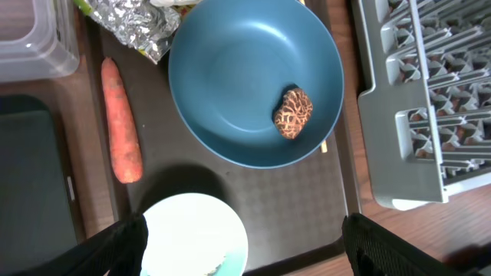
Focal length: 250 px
From the fingertips, the distance to the blue plate near (255,49) comes to 0.266 m.
In the wrist camera view, aligning the jaws with the foil wrapper takes a move of 0.113 m left and 0.065 m up.
Depth-wise, along the approach, the foil wrapper lies in front of the fingers by 0.223 m.
